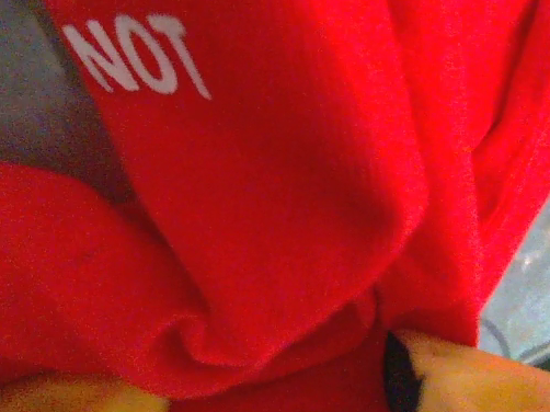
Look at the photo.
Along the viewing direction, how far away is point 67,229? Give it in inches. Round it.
Point 67,229 sits about 3 in away.

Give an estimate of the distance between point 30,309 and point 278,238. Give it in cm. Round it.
Straight line: 4 cm.

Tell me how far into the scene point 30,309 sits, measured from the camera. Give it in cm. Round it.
Roughly 7 cm from the viewpoint.

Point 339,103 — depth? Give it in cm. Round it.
Roughly 6 cm from the viewpoint.

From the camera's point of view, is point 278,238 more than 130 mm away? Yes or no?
No.

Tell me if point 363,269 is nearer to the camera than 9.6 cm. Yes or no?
Yes.

